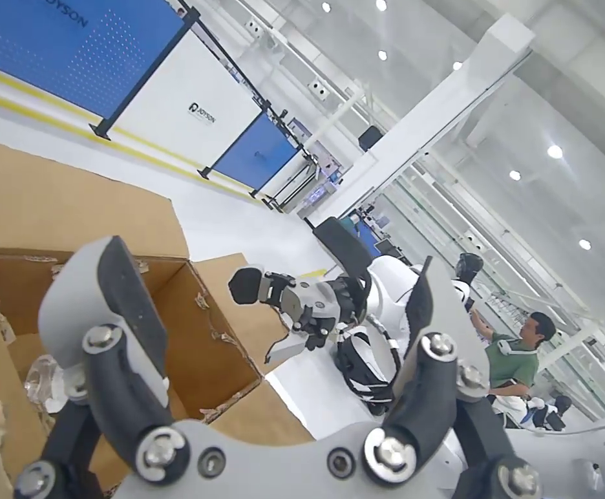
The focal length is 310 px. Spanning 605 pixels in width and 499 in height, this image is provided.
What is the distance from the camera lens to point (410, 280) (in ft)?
1.412

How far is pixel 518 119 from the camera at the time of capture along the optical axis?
567.6 centimetres

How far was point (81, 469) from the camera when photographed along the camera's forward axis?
2.61 inches

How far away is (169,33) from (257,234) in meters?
2.280

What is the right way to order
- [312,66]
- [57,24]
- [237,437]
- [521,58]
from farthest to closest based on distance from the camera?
[312,66] → [521,58] → [57,24] → [237,437]

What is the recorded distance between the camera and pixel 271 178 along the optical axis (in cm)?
497.2

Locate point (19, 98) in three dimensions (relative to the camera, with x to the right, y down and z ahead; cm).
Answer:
(-175.3, -93.9, 168.0)

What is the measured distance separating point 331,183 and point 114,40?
504.9cm

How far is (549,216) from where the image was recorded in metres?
6.402

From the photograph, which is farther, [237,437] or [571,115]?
[571,115]

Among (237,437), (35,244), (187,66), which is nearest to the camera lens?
(35,244)

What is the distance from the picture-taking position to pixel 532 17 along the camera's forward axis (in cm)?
445.3

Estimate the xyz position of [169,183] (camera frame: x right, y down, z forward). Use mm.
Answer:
(-1245, -622, 2778)

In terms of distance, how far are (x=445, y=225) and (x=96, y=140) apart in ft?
23.101

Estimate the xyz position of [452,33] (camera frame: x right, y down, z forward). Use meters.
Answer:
(2.672, -3.837, 5.476)

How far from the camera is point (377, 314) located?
41.1cm

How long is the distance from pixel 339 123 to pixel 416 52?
6.248ft

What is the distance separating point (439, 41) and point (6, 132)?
6675 millimetres

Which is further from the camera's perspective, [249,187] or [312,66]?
[312,66]

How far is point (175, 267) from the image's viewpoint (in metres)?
0.502

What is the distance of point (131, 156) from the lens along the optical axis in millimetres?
2514

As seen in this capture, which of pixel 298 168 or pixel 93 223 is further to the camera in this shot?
pixel 298 168

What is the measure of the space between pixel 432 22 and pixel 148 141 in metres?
5.679
